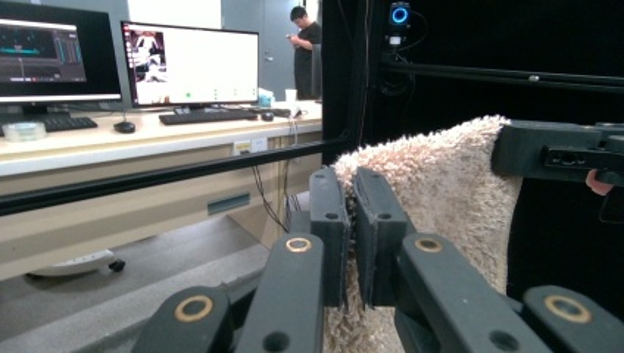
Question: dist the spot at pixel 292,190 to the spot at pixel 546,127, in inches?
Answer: 60.4

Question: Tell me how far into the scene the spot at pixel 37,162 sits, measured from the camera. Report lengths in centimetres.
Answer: 92.1

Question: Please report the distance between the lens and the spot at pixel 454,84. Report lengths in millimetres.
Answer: 1165

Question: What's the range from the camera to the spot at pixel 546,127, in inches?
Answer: 5.7

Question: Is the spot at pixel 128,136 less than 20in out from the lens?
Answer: no

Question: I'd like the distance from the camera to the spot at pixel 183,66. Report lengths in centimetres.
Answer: 143.0

